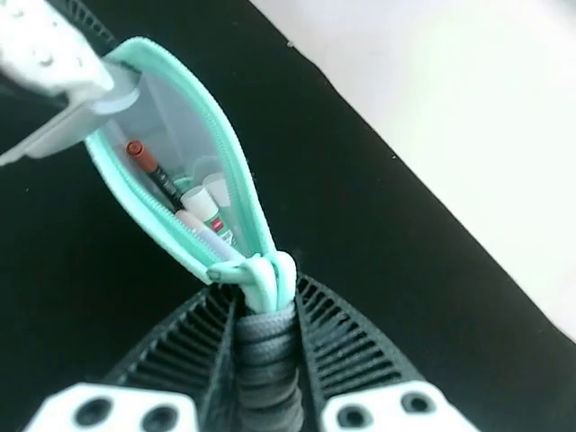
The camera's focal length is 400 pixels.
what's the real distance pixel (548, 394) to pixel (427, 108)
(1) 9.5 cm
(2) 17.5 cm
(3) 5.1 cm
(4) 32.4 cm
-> 4
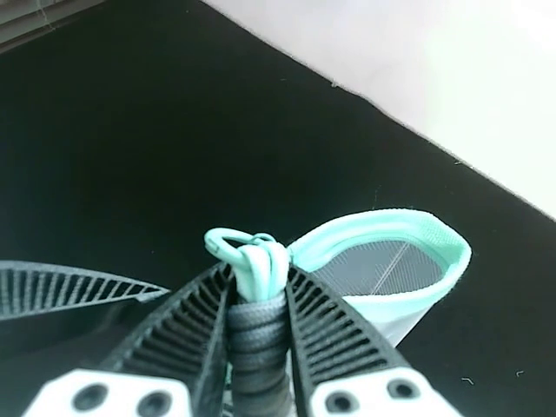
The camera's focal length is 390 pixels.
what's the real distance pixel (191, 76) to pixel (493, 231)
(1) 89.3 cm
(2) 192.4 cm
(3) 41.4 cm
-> 3
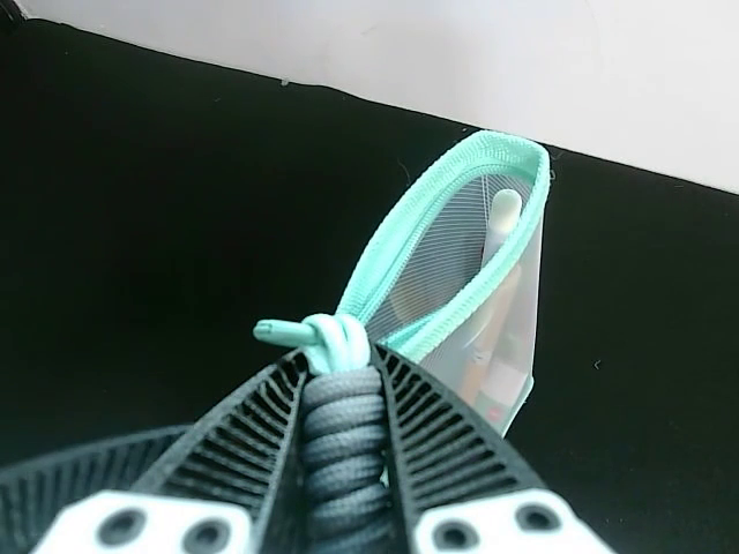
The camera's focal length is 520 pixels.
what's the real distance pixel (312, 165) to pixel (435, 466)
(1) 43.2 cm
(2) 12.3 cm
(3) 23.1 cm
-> 1
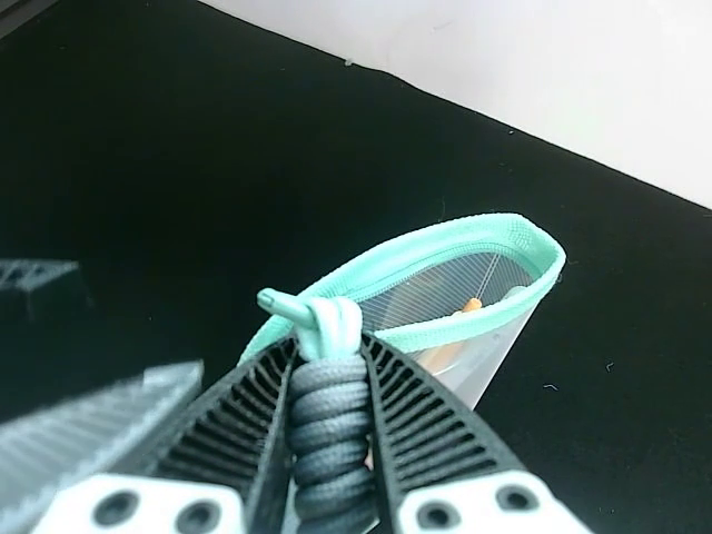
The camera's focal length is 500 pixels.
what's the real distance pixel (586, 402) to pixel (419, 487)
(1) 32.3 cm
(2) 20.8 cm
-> 1
